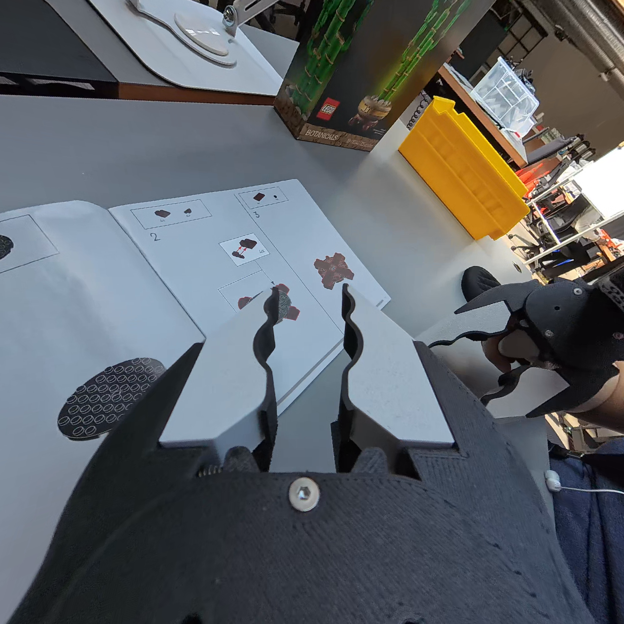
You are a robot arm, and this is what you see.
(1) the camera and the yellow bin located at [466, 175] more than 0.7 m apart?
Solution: no
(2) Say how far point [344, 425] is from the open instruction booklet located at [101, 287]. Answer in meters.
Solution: Estimated: 0.155 m.
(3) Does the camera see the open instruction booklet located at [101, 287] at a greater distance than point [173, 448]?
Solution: yes
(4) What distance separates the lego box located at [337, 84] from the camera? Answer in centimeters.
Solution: About 30.2 cm.
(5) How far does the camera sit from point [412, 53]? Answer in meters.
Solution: The depth is 0.317 m.
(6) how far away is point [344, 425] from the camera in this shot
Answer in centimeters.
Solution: Point [344, 425] sits about 7.9 cm away.
